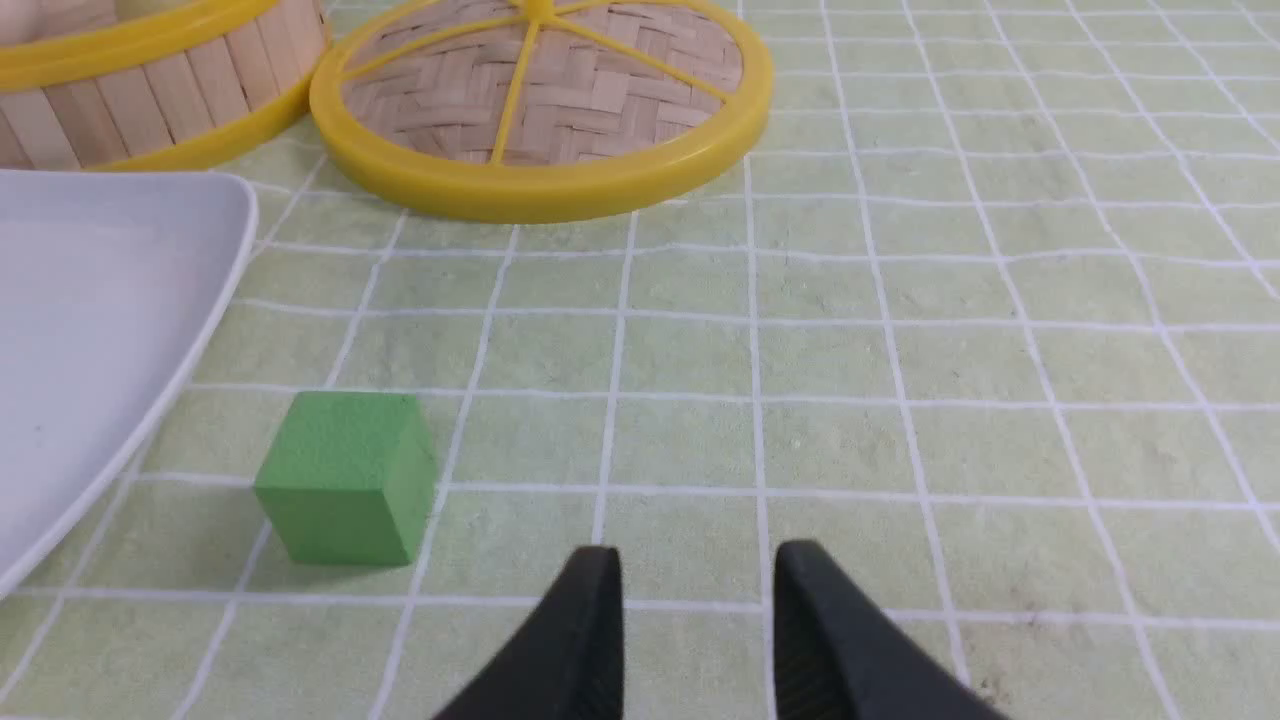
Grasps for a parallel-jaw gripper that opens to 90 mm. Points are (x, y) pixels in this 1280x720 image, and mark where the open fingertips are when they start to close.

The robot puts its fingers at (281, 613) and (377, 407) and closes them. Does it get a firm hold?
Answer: Yes

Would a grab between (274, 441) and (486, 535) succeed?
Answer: Yes

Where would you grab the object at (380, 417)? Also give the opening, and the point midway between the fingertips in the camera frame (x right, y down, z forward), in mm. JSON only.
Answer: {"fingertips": [[200, 561], [505, 497]], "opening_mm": 83, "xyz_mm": [-84, 43, 255]}

